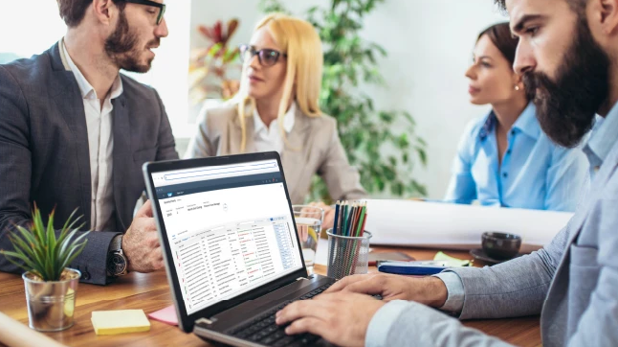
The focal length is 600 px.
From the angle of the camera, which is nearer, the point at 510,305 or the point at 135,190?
the point at 510,305

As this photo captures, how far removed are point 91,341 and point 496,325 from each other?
0.67m

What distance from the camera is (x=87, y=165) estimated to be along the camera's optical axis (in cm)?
158

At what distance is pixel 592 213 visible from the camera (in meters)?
0.75

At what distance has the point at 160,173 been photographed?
911mm

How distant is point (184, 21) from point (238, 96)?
129cm

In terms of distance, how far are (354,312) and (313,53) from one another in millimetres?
1813

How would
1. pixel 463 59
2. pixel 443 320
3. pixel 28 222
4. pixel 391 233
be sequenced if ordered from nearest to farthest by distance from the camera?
pixel 443 320
pixel 28 222
pixel 391 233
pixel 463 59

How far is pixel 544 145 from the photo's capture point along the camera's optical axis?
2.18 m

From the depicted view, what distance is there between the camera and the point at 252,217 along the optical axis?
3.46 ft

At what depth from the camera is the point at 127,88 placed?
1.83 m

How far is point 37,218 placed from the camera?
2.99 feet

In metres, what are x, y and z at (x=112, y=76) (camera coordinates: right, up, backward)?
(-0.57, 0.28, -1.73)

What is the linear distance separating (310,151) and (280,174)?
132 centimetres

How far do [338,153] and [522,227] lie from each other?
3.44 ft

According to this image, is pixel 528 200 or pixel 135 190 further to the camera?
pixel 528 200

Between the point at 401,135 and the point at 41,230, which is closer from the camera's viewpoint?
the point at 41,230

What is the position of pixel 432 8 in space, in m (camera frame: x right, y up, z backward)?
(0.78, 1.04, -3.73)

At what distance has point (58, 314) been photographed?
35.1 inches

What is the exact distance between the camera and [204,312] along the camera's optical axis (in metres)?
0.90

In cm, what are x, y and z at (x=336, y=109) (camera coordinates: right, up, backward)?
(17, 40, -371)

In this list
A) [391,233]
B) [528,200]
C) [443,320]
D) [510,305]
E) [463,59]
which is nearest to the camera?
[443,320]

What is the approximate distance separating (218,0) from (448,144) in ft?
5.61
